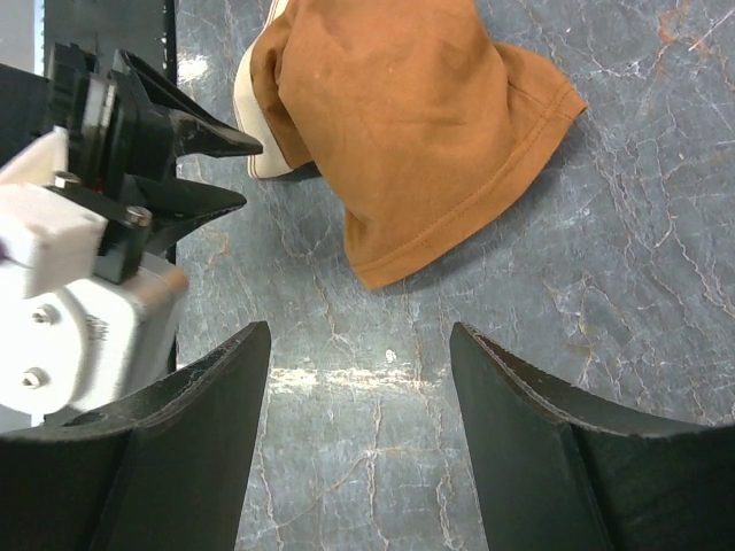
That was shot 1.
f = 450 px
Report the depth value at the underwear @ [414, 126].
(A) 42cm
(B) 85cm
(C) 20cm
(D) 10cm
(C)
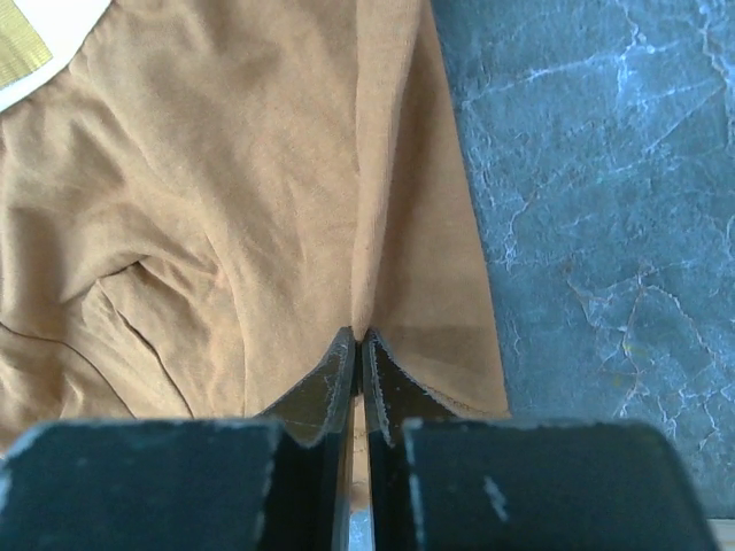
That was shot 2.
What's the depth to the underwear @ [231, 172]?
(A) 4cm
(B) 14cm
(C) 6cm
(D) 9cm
(B)
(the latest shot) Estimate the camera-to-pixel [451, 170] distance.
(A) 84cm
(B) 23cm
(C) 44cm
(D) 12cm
(D)
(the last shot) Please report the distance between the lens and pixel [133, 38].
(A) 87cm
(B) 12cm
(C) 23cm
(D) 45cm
(B)
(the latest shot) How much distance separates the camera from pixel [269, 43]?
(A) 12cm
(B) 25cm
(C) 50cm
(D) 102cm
(A)
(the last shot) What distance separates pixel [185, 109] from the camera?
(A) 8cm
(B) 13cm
(B)
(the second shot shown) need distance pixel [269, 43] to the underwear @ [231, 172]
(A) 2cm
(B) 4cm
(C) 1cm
(B)
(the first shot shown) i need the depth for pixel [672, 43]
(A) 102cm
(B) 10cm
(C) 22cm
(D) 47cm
(C)
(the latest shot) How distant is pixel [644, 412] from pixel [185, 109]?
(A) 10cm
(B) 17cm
(B)
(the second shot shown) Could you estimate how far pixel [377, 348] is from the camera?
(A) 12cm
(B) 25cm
(A)
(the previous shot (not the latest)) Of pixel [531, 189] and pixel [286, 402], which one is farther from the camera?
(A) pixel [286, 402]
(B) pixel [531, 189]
(A)
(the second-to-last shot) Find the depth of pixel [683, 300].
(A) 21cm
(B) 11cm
(A)
